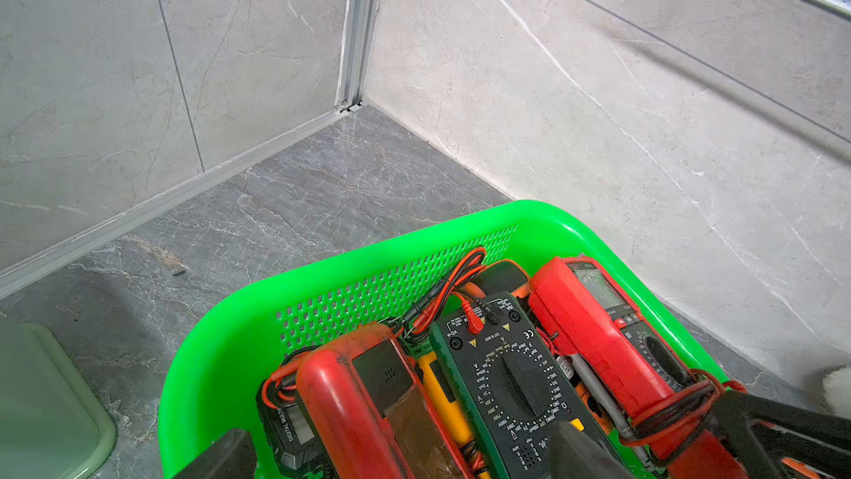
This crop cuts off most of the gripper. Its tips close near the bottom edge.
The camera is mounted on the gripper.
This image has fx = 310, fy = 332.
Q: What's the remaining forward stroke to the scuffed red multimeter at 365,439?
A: 4.0 cm
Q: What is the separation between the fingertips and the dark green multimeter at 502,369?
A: 15.5 cm
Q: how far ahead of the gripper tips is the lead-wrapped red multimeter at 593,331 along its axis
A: 13.7 cm
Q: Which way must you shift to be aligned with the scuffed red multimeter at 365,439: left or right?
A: left
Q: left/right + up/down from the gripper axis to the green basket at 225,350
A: left: 10.1 cm, down: 3.3 cm
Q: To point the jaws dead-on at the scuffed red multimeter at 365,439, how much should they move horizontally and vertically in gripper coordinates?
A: left: 1.8 cm, down: 5.2 cm
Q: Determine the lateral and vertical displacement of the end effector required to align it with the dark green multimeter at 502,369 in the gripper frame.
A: right: 7.4 cm, down: 7.8 cm
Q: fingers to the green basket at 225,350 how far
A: 13.3 cm
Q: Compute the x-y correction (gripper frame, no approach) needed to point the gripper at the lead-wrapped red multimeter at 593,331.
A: right: 15.1 cm, down: 6.5 cm
